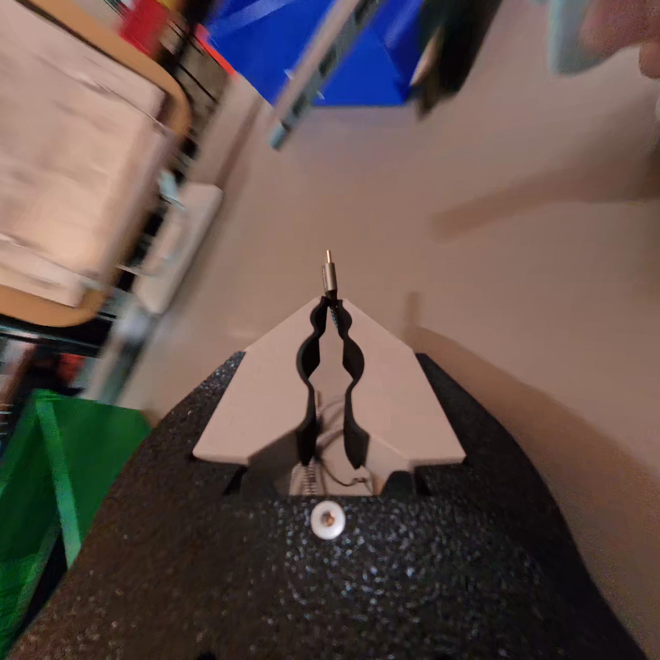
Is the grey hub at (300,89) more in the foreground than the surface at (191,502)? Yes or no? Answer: no
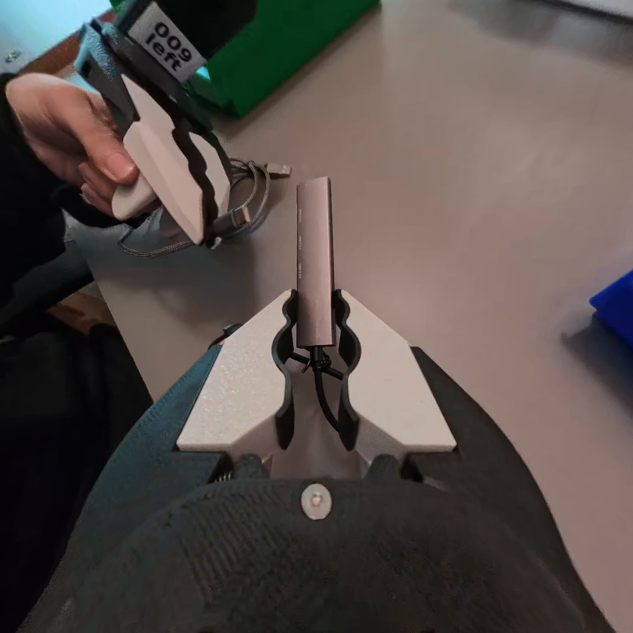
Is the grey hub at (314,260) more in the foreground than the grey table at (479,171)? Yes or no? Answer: yes
